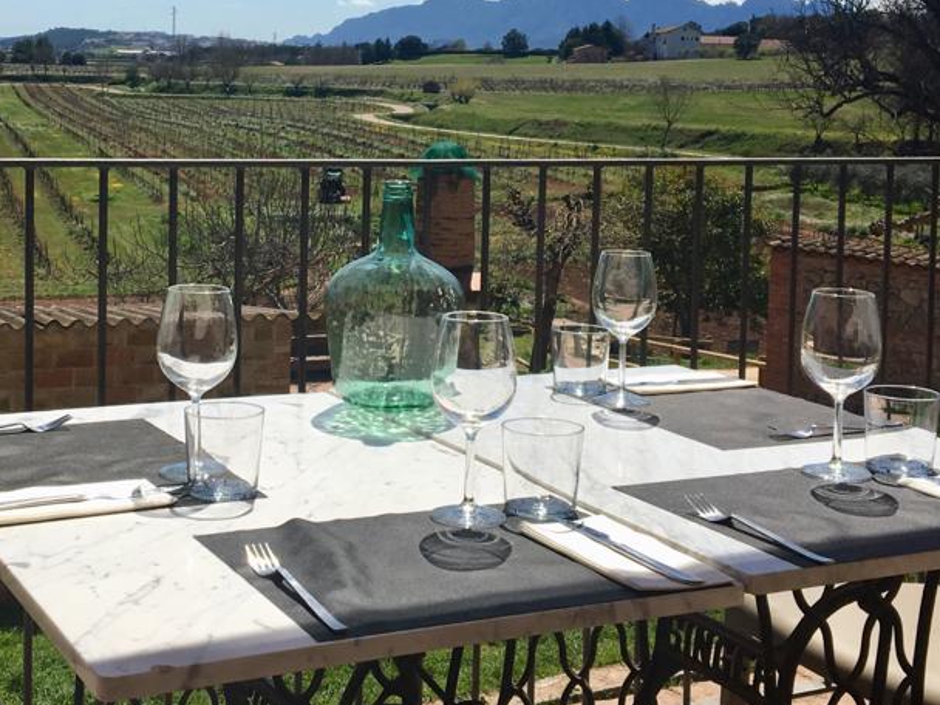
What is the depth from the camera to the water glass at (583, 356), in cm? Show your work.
Edge pixels: (579, 321), (579, 400)
True size across the view ≈ 11.8 cm
Size in the image = 400 − 321 = 79 px
Focal length ≈ 1340 px
Distance from the camera = focal length × true size ÷ size in the image = 1340 × 11.8 ÷ 79 = 200.2 cm
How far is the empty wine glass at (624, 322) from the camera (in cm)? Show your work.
Edge pixels: (625, 248), (621, 426)
True size across the view ≈ 27.2 cm
Size in the image = √((625 − 621)² + (426 − 248)²) = 178 px
Distance from the camera = focal length × true size ÷ size in the image = 1340 × 27.2 ÷ 178 = 204.8 cm
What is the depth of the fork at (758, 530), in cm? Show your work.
Edge pixels: (685, 497), (827, 564)
True size across the view ≈ 17.7 cm
Size in the image = √((827 − 685)² + (564 − 497)²) = 157 px
Distance from the camera = focal length × true size ÷ size in the image = 1340 × 17.7 ÷ 157 = 151.1 cm
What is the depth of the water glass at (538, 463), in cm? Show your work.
Edge pixels: (543, 416), (543, 523)
True size across the view ≈ 12.0 cm
Size in the image = 523 − 416 = 107 px
Distance from the camera = focal length × true size ÷ size in the image = 1340 × 12.0 ÷ 107 = 150.3 cm
